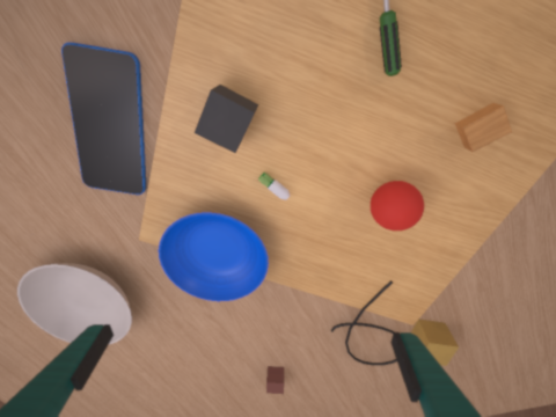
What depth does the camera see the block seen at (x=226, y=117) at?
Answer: 28.9 cm
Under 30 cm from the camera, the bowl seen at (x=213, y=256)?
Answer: no
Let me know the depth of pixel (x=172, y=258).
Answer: 40.3 cm
